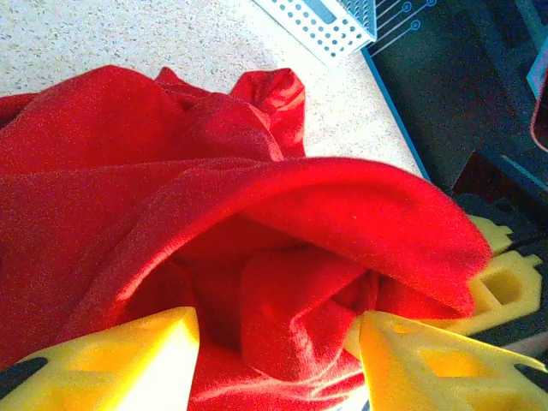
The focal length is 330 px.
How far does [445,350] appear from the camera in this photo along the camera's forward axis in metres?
0.070

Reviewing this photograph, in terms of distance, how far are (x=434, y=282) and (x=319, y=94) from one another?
42.9 cm

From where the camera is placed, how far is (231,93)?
14.09 inches

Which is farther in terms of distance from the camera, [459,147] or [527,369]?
[459,147]

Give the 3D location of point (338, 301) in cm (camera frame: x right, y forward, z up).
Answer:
(2.1, 10.9, -3.2)

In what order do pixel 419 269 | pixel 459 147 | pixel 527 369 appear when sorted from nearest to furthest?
pixel 527 369 < pixel 419 269 < pixel 459 147

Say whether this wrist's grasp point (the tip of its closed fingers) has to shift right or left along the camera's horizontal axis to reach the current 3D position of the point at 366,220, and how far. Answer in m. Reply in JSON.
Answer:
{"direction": "right", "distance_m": 0.024}

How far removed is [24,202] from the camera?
124mm

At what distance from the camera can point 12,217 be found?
12.4 cm

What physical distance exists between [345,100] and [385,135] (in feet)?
0.364

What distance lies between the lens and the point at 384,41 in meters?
0.652

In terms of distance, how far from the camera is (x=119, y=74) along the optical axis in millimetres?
194

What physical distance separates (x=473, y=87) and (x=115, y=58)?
0.583 m

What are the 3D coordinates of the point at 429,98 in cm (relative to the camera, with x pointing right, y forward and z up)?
(29.9, 63.6, 20.6)

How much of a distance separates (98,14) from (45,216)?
241 millimetres

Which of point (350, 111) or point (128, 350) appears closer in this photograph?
point (128, 350)

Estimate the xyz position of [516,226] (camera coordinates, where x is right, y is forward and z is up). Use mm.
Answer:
(88, 119, -8)

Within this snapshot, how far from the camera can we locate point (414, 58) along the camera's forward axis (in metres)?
0.629

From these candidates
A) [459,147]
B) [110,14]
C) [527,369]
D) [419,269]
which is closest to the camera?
[527,369]

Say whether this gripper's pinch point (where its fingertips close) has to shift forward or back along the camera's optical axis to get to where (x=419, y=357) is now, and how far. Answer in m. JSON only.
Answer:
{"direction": "back", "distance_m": 0.026}

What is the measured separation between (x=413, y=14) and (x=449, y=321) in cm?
66.6

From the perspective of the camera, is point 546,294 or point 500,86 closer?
point 546,294

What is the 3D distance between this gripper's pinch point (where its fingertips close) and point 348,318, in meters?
0.026

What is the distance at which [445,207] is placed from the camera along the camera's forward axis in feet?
0.315

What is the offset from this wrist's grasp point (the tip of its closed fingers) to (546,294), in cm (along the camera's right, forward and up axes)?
(8.0, 0.5, 0.7)

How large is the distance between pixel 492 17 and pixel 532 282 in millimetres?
613

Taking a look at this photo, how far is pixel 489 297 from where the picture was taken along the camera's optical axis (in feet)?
0.338
